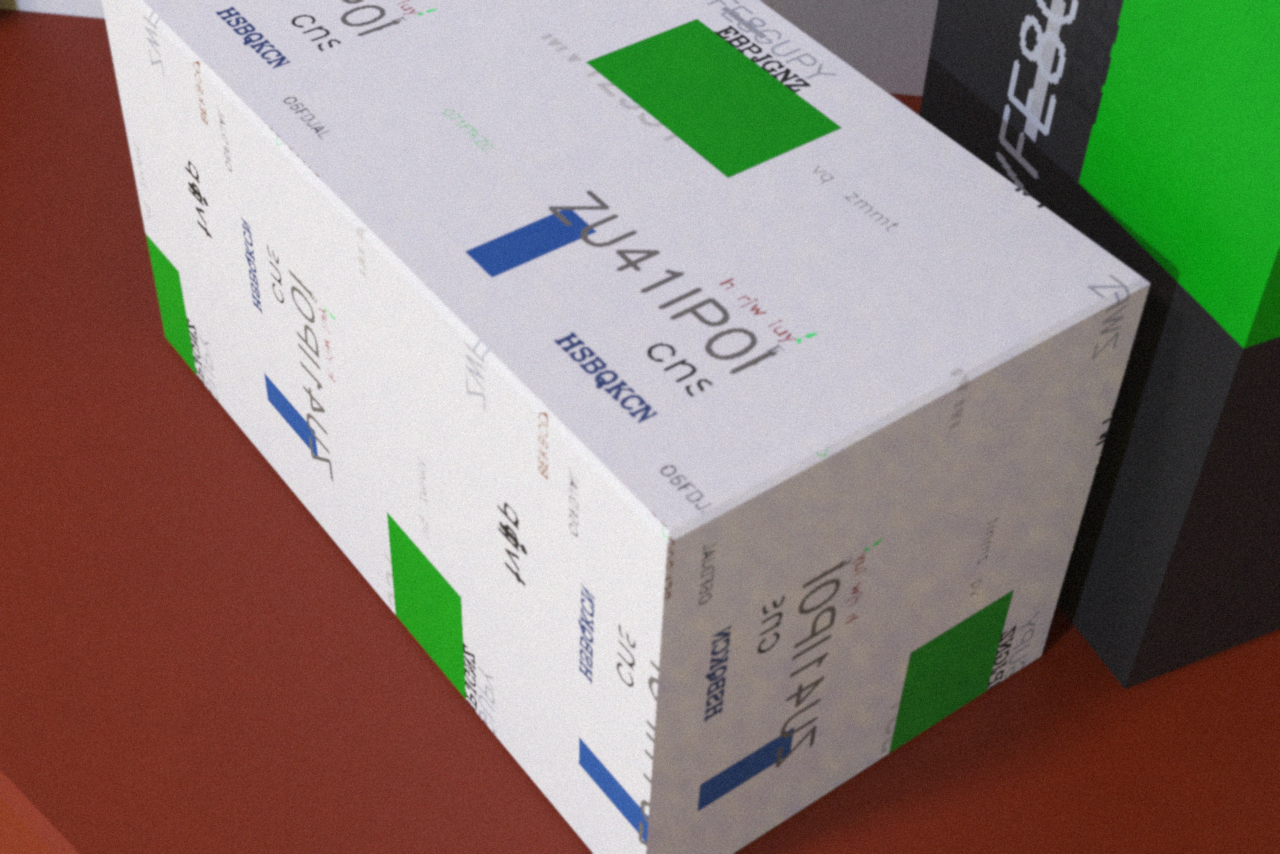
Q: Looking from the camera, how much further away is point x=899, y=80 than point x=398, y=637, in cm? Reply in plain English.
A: The depth of point x=899, y=80 exceeds that of point x=398, y=637 by 10 cm.
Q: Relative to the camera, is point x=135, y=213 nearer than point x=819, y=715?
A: No
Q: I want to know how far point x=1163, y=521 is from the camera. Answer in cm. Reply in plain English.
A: From the lens, point x=1163, y=521 is about 26 cm away.
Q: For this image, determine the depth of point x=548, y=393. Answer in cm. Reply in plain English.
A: From the viewpoint of this photo, point x=548, y=393 is 22 cm away.
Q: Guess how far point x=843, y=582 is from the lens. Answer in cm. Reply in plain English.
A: In camera coordinates, point x=843, y=582 has a depth of 23 cm.
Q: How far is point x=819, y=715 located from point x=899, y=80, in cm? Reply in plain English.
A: The estimated distance from point x=899, y=80 to point x=819, y=715 is 18 cm.
